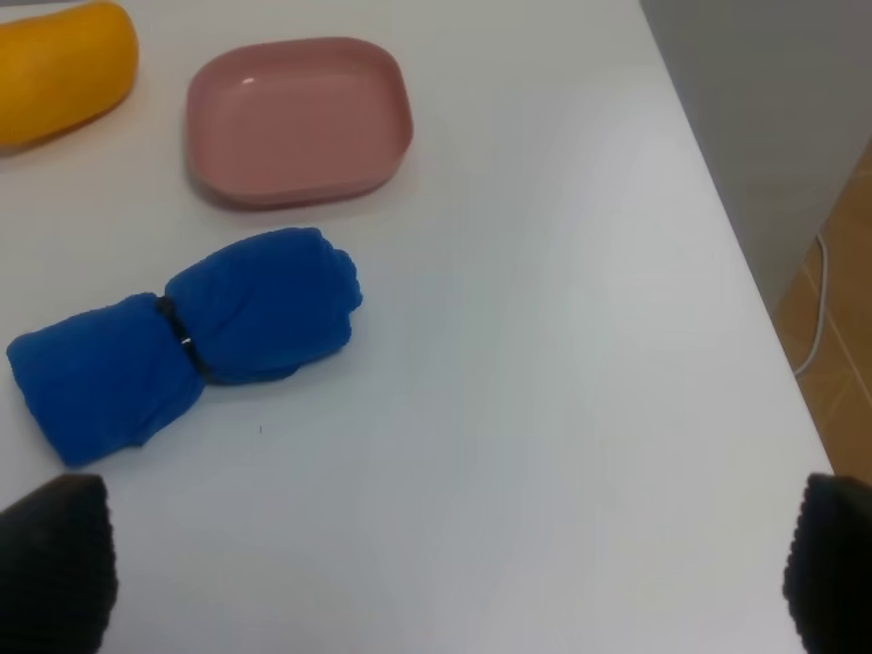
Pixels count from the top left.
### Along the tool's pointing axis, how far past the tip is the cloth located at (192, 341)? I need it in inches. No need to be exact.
about 10 inches

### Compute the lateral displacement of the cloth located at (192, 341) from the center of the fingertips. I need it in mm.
left by 110 millimetres

